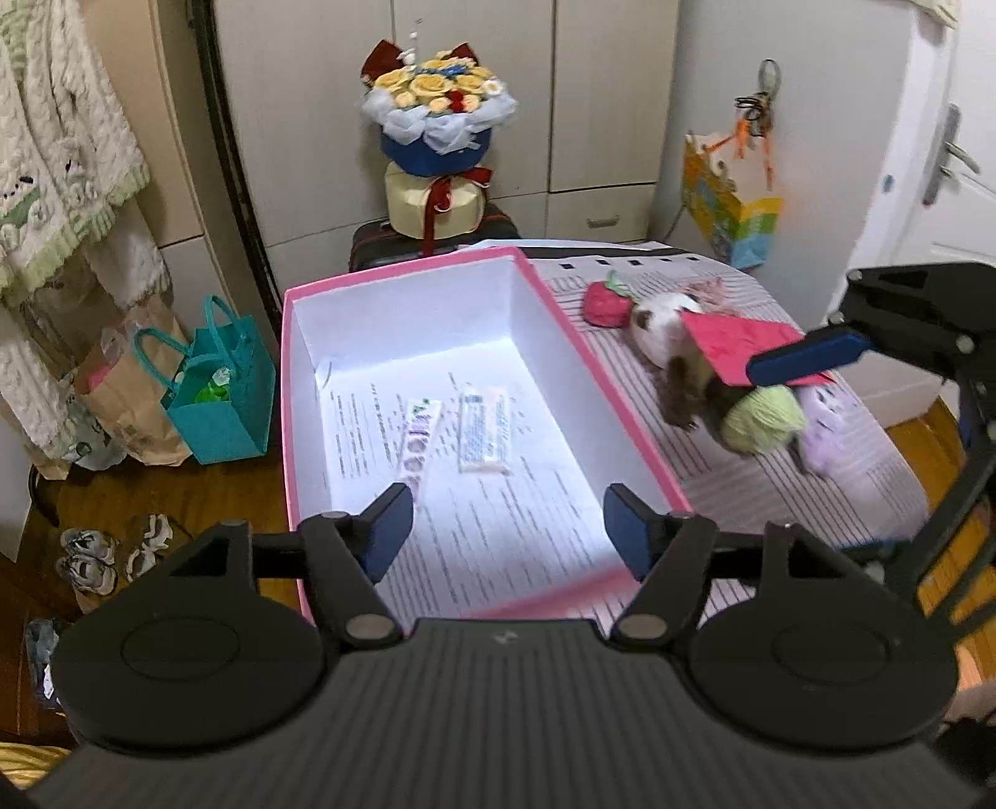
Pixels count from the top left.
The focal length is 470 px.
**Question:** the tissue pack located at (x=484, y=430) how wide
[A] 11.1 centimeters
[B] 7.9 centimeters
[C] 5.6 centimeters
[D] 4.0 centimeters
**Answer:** D

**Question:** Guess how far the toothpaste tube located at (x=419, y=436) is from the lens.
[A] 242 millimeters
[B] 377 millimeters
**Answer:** B

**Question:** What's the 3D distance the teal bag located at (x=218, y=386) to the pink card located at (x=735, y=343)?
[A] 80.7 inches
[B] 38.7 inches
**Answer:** B

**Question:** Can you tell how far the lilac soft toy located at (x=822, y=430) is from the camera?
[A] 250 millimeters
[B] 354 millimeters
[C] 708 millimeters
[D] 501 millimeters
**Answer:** B

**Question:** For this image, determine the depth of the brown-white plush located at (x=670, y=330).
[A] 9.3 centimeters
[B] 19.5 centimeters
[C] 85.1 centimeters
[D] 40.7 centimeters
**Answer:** D

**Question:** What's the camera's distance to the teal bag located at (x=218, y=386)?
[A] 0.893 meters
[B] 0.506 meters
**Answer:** A

